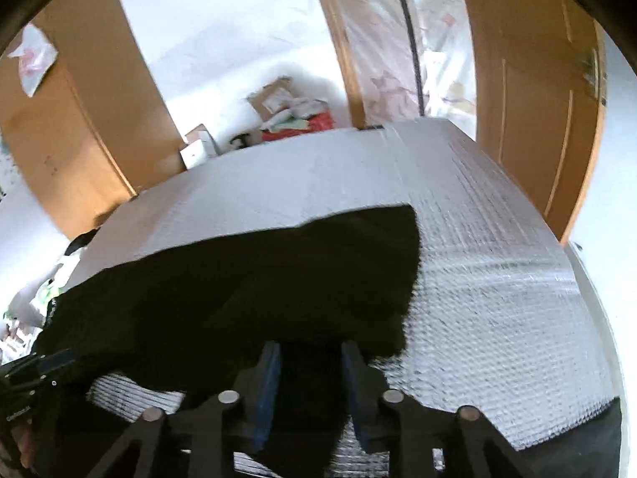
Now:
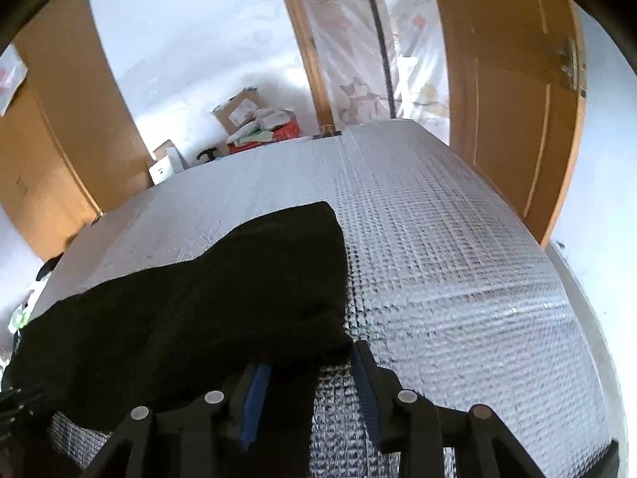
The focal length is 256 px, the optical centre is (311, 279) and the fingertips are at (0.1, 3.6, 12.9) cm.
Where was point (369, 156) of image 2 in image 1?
[413, 152]
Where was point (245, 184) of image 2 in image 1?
[296, 173]
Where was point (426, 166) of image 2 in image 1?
[463, 164]
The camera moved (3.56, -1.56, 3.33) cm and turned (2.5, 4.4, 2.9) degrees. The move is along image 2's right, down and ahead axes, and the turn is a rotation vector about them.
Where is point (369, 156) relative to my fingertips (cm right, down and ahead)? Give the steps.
In image 1: (413, 152)
Lens distortion: too large to triangulate
Depth by eye ≈ 28.6 cm
Right of the camera ≈ 7.2 cm
Down from the camera ≈ -15.2 cm
Offset = (right, down, depth) - fingertips = (7.2, -15.2, 28.6) - (0.1, 3.6, 12.9) = (7.1, -18.8, 15.7) cm
Is that point where the fingertips would close? no
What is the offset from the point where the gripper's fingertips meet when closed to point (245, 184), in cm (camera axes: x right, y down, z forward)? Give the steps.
In image 1: (296, 173)
Lens distortion: too large to triangulate
Depth by eye ≈ 30.9 cm
Right of the camera ≈ -8.6 cm
Down from the camera ≈ -12.3 cm
Offset = (right, down, depth) - fingertips = (-8.6, -12.3, 30.9) - (0.1, 3.6, 12.9) = (-8.7, -15.9, 18.0) cm
Is that point where the fingertips would close? no
